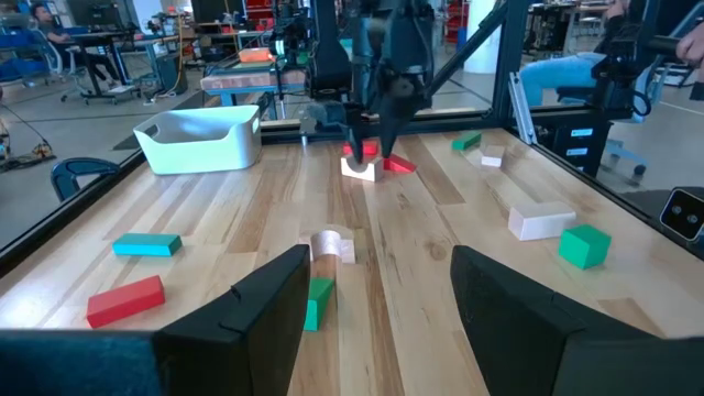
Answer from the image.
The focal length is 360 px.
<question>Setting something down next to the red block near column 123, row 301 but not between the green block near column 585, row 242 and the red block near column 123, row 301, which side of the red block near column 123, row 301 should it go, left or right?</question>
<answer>Left.</answer>
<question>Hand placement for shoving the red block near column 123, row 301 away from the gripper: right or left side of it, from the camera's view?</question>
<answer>Right.</answer>
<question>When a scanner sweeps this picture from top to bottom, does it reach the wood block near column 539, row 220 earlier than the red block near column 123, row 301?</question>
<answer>Yes.</answer>
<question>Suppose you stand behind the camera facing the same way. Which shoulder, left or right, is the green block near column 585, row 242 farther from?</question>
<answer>Left.</answer>
